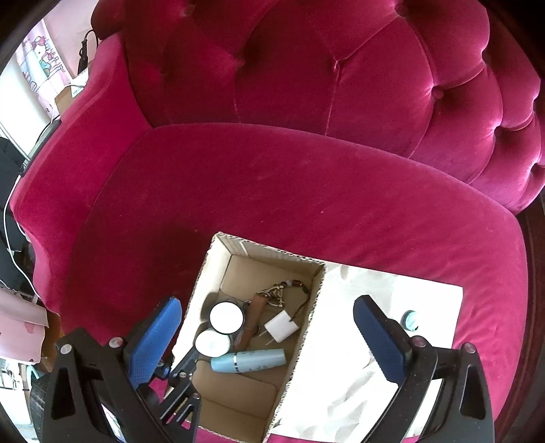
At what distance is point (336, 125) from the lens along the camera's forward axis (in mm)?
324

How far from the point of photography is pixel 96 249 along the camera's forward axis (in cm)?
28.4

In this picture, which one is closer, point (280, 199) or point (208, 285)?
point (208, 285)

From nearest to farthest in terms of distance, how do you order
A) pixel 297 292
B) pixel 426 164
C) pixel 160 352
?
pixel 160 352 → pixel 297 292 → pixel 426 164

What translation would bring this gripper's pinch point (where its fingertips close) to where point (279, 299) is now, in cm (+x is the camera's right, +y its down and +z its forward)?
(0.9, 3.3, 9.5)

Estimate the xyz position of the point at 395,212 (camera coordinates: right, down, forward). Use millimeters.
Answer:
(187, -35, 269)

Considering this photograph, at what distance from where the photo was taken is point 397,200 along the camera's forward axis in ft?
0.904

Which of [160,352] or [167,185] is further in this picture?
[167,185]

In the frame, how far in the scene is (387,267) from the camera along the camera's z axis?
9.46 inches

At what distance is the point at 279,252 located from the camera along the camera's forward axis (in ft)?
0.650

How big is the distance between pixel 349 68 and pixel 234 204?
0.918ft

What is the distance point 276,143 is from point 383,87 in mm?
211

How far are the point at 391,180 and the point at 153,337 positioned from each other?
0.356 metres

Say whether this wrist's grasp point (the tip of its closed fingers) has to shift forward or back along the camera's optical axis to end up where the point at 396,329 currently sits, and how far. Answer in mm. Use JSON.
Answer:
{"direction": "back", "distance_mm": 58}

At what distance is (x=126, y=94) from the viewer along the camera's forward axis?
31.3 centimetres

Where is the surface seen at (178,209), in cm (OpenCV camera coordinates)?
(-14.0, -4.0, 29.8)

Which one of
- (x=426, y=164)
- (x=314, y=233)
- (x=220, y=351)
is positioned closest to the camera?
(x=220, y=351)

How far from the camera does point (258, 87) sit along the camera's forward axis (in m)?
0.297

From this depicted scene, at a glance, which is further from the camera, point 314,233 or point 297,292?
point 314,233

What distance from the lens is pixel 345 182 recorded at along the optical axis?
11.56 inches

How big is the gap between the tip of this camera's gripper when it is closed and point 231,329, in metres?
0.098

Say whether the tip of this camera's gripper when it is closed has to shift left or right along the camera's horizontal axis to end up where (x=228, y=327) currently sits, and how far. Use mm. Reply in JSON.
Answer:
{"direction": "left", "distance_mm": 44}

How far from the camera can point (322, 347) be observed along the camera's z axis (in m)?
0.214

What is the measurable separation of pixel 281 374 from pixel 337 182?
27.1cm

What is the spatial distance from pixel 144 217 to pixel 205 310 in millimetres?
194

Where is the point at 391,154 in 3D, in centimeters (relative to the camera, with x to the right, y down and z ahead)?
(22.6, -15.1, 31.9)

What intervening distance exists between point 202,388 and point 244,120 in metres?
0.451
